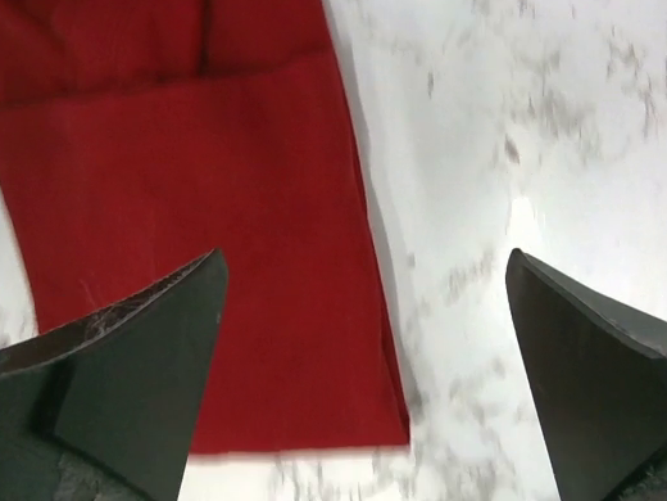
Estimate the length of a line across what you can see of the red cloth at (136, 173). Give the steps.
Physical size: about 19.8 cm
Endpoints: (5, 199), (351, 133)
Size in pixels = sqrt((351 - 5)^2 + (199 - 133)^2) = 352 px
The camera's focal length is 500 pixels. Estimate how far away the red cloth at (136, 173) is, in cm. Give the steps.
Depth = focal length * physical size / size in pixels = 500 * 19.8 / 352 = 28.1 cm
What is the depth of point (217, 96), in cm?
25.7
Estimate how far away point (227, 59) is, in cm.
27.2
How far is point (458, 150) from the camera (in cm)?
26.7
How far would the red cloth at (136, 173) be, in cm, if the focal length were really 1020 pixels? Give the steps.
Depth = focal length * physical size / size in pixels = 1020 * 19.8 / 352 = 57.4 cm
